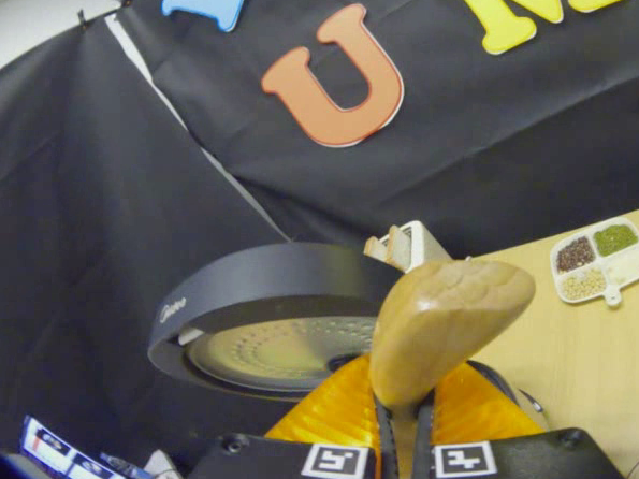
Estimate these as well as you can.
depth to the wooden spoon at <444, 325>:
7.3 cm
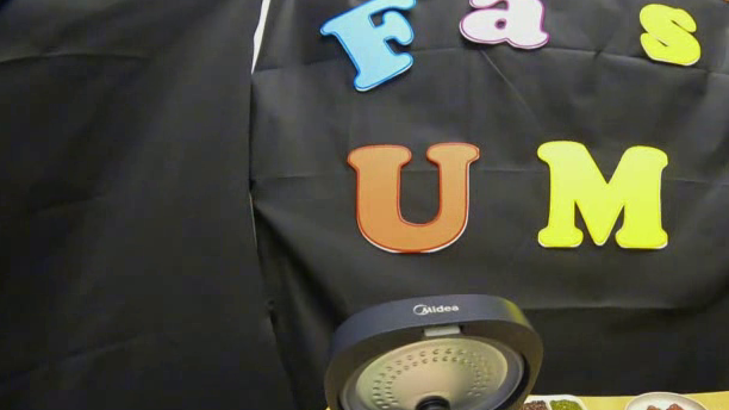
depth to pixel <371, 395>:
34.3 cm
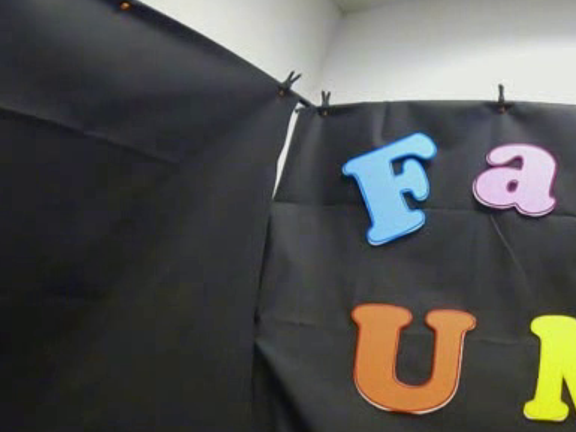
depth to pixel <174, 284>:
116.9 cm
